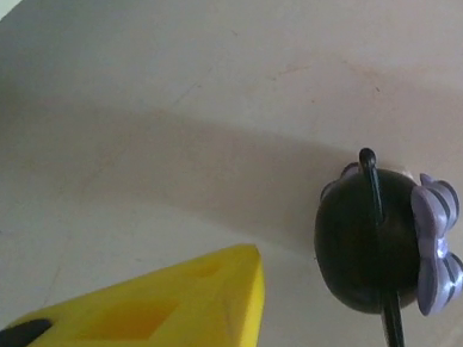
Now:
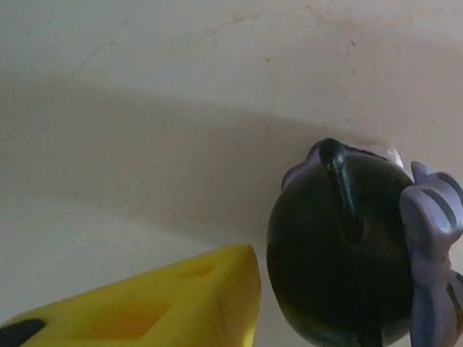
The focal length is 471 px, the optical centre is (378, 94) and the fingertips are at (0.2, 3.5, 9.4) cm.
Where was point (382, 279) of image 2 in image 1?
[398, 253]
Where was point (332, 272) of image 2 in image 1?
[363, 247]
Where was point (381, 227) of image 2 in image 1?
[396, 217]
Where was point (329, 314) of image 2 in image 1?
[360, 277]
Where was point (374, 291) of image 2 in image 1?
[392, 261]
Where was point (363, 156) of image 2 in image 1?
[384, 171]
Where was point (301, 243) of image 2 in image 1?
[339, 228]
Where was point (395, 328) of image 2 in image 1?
[407, 294]
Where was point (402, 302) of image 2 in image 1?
[411, 273]
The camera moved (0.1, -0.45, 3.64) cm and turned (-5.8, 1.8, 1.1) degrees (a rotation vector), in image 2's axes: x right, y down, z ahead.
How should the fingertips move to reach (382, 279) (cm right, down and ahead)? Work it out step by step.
In image 1: (398, 253)
Lens distortion: small
Corrected for the turn = (398, 253) rotated by (5.8, -1.8, -1.1) degrees = (385, 201)
Parallax in y = 201 - 279 = -78 px
Pixels from centre = 201 - 94 = 107 px
Depth = (focal length * move down - pixels from centre * move ahead) / parallax = (471 * (-0.45) - 107 * 3.64) / (-78) = (-211.95 - 389.48) / (-78) = -601.43 / (-78) = 7.7 cm
Right of the camera = (x - centre x) * depth / focal length = (382 - 378) * 7.7 / 471 = 0.1 cm
Down from the camera = (y - centre y) * depth / focal length = (279 - 94) * 7.7 / 471 = 3.0 cm
Offset = (right, down, depth) - fingertips = (0.1, 3.0, 7.7) - (0.2, 3.5, 9.4) = (-0.1, -0.5, -1.7) cm
Would the fingertips close on that exact spot? maybe
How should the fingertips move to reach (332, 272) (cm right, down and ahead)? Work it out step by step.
In image 1: (363, 247)
Lens distortion: small
Corrected for the turn = (363, 247) rotated by (5.8, -1.8, -1.1) degrees = (351, 196)
Parallax in y = 196 - 272 = -76 px
Pixels from centre = 196 - 94 = 102 px
Depth = (focal length * move down - pixels from centre * move ahead) / parallax = (471 * (-0.45) - 102 * 3.64) / (-76) = (-211.95 - 371.28) / (-76) = -583.23 / (-76) = 7.7 cm
Right of the camera = (x - centre x) * depth / focal length = (332 - 378) * 7.7 / 471 = -0.8 cm
Down from the camera = (y - centre y) * depth / focal length = (272 - 94) * 7.7 / 471 = 2.9 cm
Offset = (right, down, depth) - fingertips = (-0.8, 2.9, 7.7) - (0.2, 3.5, 9.4) = (-1.0, -0.6, -1.7) cm
Would the fingertips close on that exact spot? maybe
